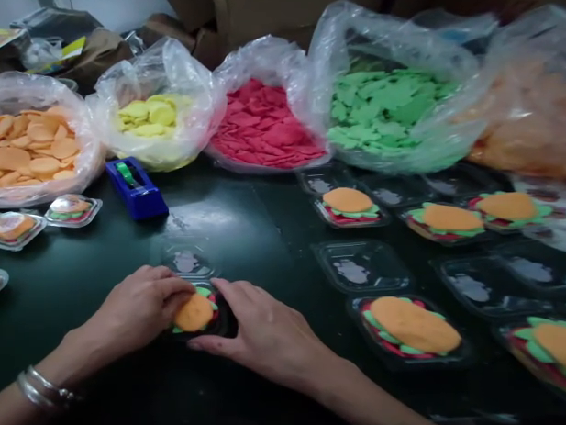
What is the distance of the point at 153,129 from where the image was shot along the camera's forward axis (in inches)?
22.81

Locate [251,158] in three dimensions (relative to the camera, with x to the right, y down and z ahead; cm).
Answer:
(-5.7, -13.0, 55.8)

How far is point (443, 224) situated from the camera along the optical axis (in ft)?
1.622

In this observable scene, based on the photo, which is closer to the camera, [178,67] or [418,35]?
[178,67]

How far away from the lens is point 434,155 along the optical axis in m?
0.603

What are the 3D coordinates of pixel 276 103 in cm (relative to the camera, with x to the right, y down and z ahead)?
(-2.0, -32.9, 71.6)

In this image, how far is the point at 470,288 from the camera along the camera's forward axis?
17.57 inches

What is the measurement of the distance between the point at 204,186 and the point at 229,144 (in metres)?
0.110

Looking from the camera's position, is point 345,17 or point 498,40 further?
point 498,40

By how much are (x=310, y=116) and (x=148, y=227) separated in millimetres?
401

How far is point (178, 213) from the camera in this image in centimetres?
45.4

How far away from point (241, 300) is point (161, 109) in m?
0.561

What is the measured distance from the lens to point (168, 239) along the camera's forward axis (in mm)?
382

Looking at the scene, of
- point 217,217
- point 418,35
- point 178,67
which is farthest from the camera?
point 418,35

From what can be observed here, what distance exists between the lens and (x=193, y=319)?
11.16 inches

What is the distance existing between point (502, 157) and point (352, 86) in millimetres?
289

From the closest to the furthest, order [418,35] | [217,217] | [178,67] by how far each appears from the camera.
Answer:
1. [217,217]
2. [178,67]
3. [418,35]

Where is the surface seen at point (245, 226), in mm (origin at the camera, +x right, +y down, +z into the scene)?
(-56, 28, 456)

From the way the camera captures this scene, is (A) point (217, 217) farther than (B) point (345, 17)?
No

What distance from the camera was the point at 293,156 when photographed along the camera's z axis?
1.885ft

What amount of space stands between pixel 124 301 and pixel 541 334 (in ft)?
1.249

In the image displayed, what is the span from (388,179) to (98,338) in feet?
1.760

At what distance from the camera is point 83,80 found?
2.639ft
